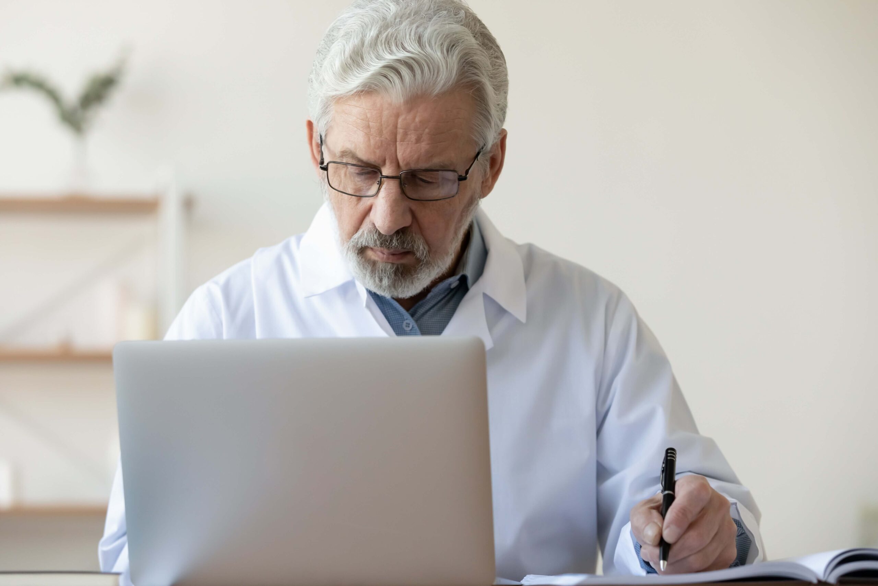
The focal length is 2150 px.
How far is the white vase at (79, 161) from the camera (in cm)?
258.7
